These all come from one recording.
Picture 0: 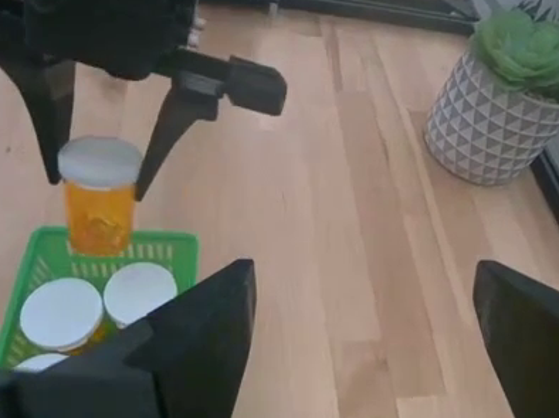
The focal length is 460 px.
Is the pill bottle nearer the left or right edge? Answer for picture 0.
left
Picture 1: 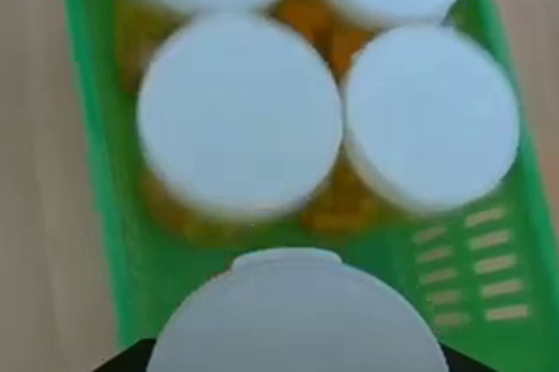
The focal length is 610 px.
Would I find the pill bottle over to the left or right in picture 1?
right
